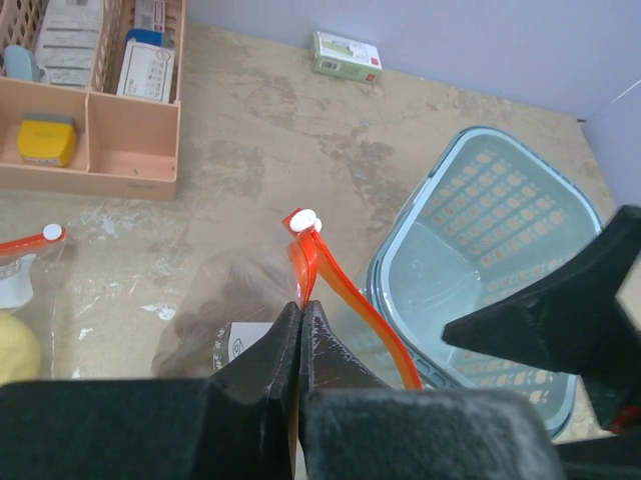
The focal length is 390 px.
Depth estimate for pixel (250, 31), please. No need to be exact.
It's 24 in away.
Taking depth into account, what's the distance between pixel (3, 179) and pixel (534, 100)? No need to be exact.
I get 35 in.
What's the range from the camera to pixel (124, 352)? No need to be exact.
Approximately 14 in.
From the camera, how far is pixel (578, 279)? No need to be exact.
The camera is 8 in from pixel (578, 279).
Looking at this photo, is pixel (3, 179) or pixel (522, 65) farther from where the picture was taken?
Pixel (522, 65) is further away.
